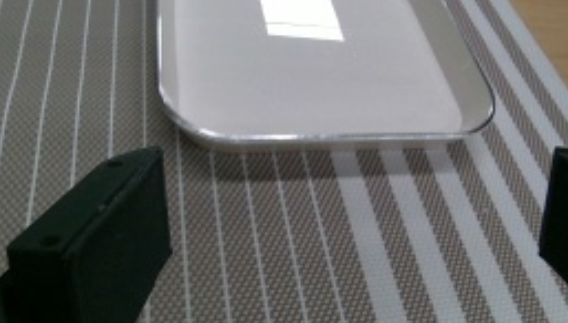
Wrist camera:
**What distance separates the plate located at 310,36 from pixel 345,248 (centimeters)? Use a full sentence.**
The straight-line distance between the plate located at 310,36 and pixel 345,248 is 11.8 cm.

